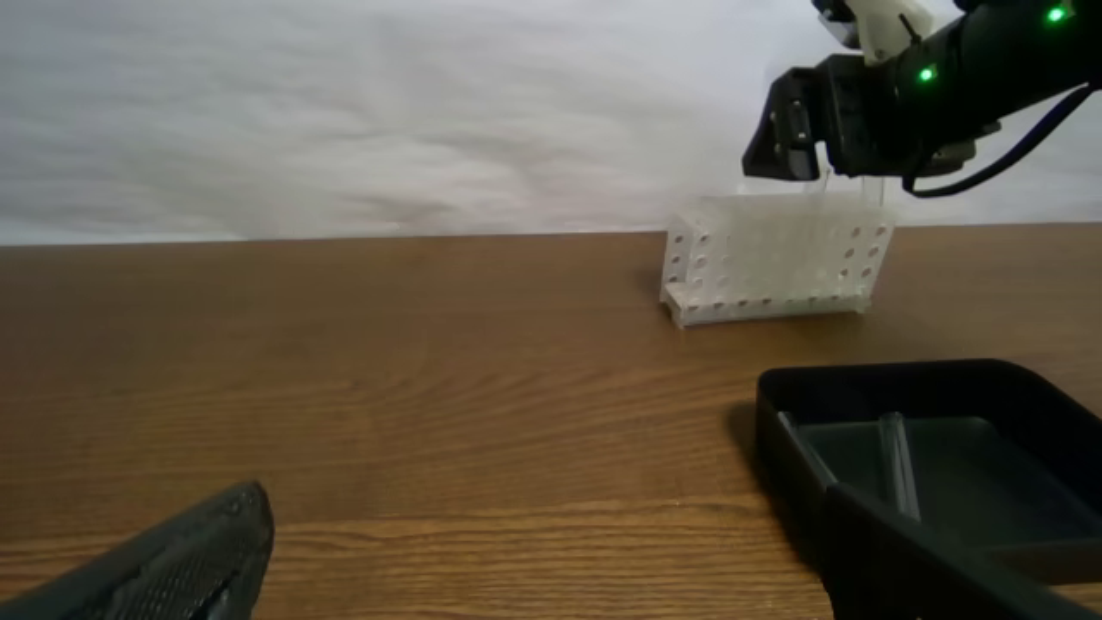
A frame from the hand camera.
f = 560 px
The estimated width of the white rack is 107 mm.
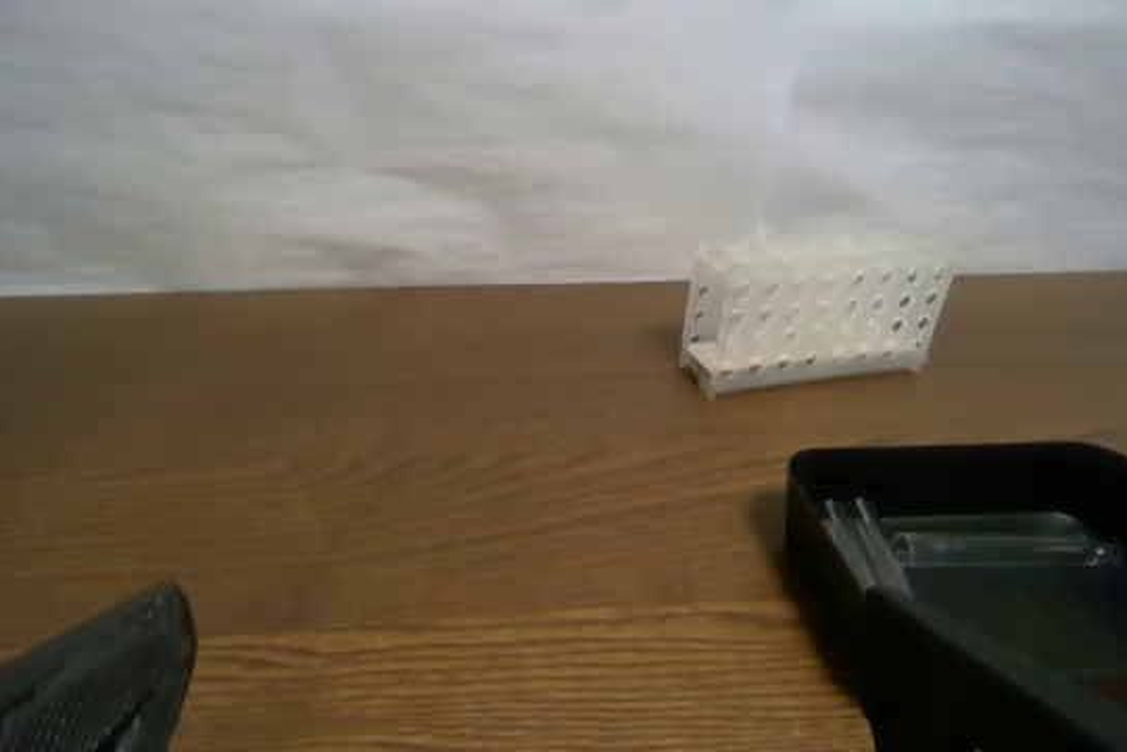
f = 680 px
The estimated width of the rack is 102 mm.
